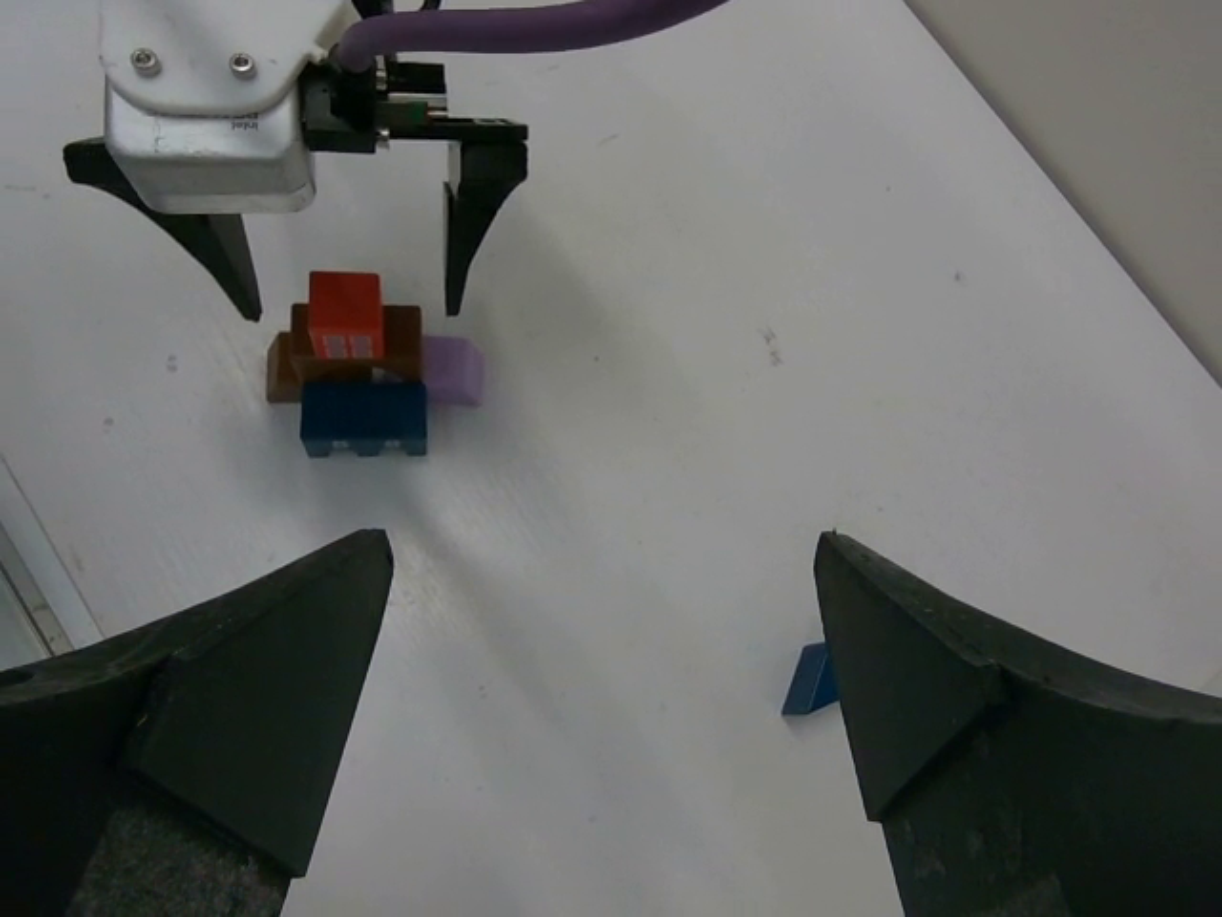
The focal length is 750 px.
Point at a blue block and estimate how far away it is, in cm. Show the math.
Position in the image: (346, 415)
Edge pixels: (302, 419), (424, 419)
Size in pixels = 424 − 302 = 122 px
Real size ≈ 5.7 cm
Distance from the camera = focal length × real size / size in pixels = 750 × 5.7 / 122 = 35.0 cm
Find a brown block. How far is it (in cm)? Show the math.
Position in the image: (281, 377)
Edge pixels: (283, 333), (283, 402)
Size in pixels = 402 − 333 = 69 px
Real size ≈ 3.5 cm
Distance from the camera = focal length × real size / size in pixels = 750 × 3.5 / 69 = 38.0 cm
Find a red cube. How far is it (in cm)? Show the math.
Position in the image: (346, 300)
Edge pixels: (345, 274), (345, 358)
Size in pixels = 358 − 274 = 84 px
Real size ≈ 3.7 cm
Distance from the camera = focal length × real size / size in pixels = 750 × 3.7 / 84 = 33.0 cm
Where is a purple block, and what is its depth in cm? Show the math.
Position in the image: (451, 358)
Edge pixels: (453, 337), (453, 404)
Size in pixels = 404 − 337 = 67 px
Real size ≈ 3.5 cm
Distance from the camera = focal length × real size / size in pixels = 750 × 3.5 / 67 = 39.2 cm
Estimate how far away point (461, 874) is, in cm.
34.1
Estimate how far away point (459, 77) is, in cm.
47.8
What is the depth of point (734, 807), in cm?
38.1
